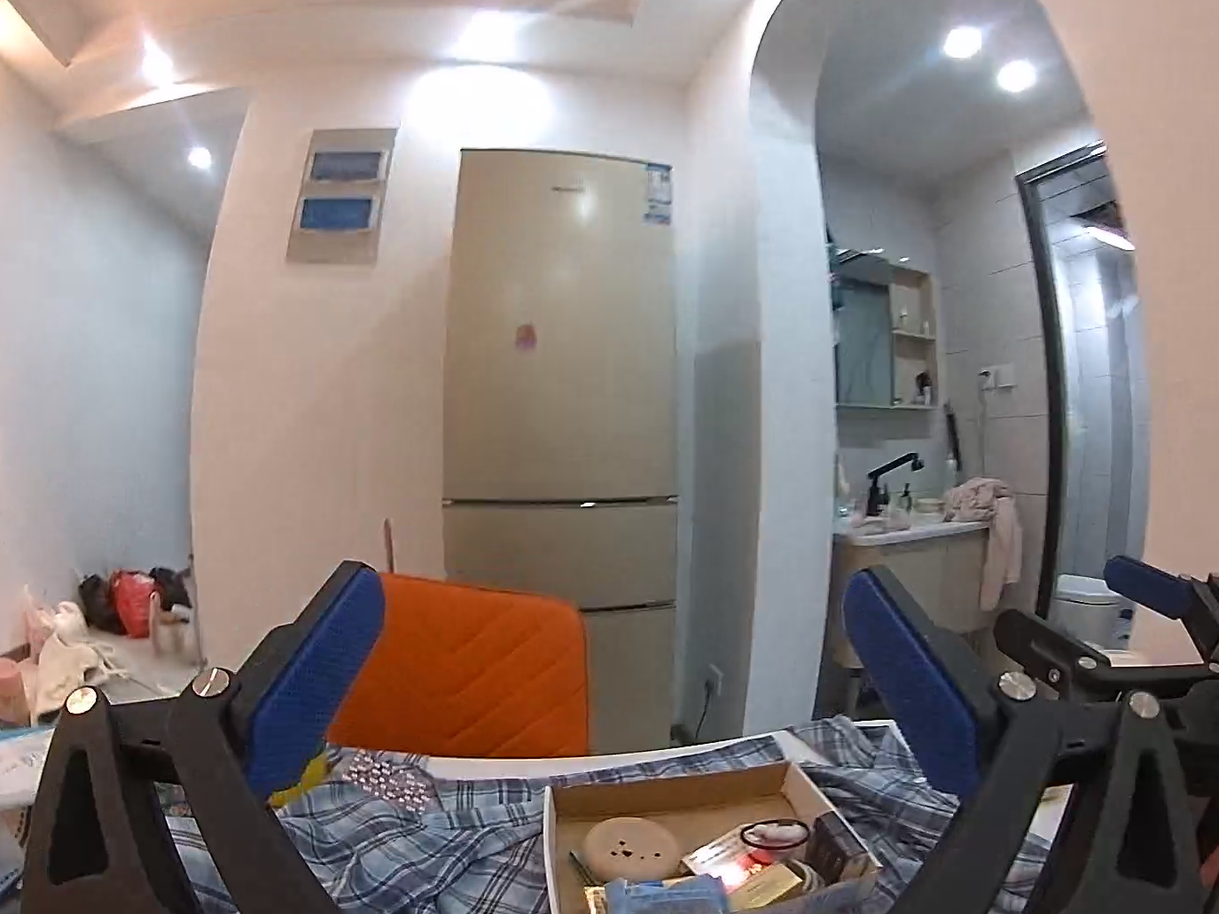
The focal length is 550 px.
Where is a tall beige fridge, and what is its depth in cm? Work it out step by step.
Location: (560, 331)
Endpoints: (444, 451), (675, 451)
Span in pixels = 675 - 444 = 231 px
True span ≈ 50.7 cm
Depth = focal length × true span / span in pixels = 550 × 50.7 / 231 = 120.7 cm
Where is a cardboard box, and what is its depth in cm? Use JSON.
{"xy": [699, 807], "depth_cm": 41.5}
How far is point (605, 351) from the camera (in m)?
1.203
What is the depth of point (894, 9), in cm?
117.2
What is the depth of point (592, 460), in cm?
117.8
